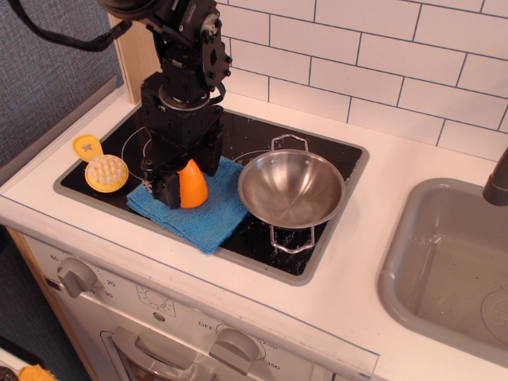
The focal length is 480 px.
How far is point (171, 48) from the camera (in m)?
0.362
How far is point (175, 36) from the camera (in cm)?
30.3
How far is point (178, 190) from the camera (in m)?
0.423
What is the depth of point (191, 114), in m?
0.386
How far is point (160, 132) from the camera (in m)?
0.409
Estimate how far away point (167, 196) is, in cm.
41.6
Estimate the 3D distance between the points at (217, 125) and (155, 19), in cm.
17.5
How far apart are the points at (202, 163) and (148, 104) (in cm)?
9.6
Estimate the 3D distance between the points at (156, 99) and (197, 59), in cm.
5.3
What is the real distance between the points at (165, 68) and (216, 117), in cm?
8.5
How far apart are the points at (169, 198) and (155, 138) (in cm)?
5.3
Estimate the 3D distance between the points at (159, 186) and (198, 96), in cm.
8.7
